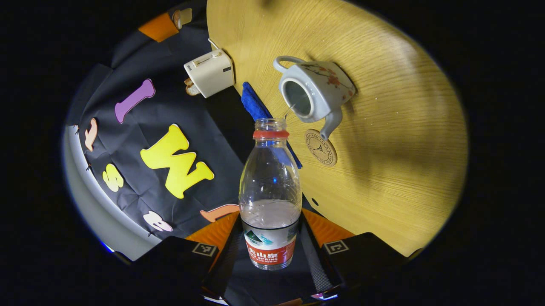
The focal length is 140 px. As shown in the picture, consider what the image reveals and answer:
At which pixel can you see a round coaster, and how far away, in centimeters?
(320, 147), 26.0 centimeters

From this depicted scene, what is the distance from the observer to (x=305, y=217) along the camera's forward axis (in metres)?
0.112

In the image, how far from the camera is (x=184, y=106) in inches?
18.88

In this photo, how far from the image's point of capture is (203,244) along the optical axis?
0.062 metres

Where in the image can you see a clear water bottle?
[270, 186]

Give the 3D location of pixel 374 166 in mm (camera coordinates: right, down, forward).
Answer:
(144, 16, 150)

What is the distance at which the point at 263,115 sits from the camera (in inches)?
16.06

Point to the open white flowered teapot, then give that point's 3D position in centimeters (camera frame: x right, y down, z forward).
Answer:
[317, 92], at (3.5, -5.6, 9.0)

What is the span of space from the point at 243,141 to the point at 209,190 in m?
0.322

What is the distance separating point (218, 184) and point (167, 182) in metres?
0.285

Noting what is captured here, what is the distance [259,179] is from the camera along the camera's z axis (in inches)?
3.82

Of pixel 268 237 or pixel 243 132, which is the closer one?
pixel 268 237

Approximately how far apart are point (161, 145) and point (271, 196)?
0.662m

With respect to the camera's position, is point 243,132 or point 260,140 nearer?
point 260,140

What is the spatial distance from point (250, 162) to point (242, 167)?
0.513 meters

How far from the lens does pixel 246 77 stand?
35.2 centimetres

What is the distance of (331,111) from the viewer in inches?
3.81

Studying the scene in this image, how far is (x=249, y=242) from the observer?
3.96 inches

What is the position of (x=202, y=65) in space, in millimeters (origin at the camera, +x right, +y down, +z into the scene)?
(-215, -323, 293)

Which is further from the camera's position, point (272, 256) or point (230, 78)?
point (230, 78)
